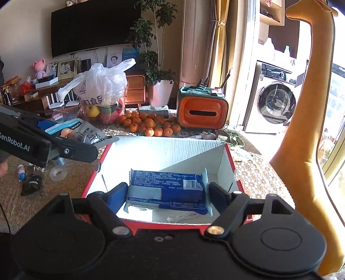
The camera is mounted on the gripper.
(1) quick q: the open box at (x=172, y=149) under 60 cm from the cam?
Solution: yes
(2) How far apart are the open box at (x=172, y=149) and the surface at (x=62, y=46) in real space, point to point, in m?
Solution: around 2.123 m
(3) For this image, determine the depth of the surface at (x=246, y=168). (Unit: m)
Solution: around 0.450 m
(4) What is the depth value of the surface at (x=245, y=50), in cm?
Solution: around 115.2 cm
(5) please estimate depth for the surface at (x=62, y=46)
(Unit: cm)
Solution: around 139.0 cm
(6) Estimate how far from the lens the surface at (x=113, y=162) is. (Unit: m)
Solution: around 0.366 m
